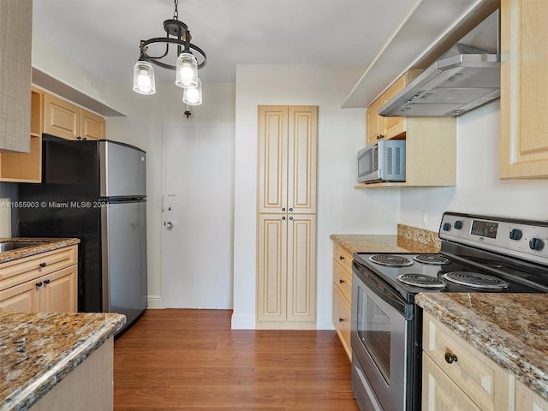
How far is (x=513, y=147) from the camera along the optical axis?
103cm

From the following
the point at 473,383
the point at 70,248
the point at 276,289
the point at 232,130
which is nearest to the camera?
the point at 473,383

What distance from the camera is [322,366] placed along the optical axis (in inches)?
84.9

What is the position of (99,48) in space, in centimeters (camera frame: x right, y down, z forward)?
(-147, -133, 246)

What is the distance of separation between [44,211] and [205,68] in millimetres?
1906

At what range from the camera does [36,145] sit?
2311 mm

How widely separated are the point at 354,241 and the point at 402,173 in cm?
66

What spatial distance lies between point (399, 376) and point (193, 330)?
81.1 inches

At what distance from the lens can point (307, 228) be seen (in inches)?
108

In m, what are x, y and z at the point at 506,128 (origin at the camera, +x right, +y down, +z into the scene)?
(0.84, -0.28, 1.06)

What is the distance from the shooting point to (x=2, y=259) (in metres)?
1.71

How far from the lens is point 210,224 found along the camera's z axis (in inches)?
127

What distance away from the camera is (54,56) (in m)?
2.49

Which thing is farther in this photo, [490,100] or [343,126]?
[343,126]

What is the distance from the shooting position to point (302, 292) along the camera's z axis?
9.00 feet

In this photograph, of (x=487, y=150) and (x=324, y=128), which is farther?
(x=324, y=128)

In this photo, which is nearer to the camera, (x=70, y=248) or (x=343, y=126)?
(x=70, y=248)

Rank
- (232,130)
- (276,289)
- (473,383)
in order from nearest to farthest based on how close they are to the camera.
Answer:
(473,383)
(276,289)
(232,130)

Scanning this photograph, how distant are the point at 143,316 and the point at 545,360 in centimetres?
320

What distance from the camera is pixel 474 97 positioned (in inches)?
59.7

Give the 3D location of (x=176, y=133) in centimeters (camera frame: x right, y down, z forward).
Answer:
(-107, -80, 322)

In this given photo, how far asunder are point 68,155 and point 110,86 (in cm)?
119

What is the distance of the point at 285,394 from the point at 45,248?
1.90m
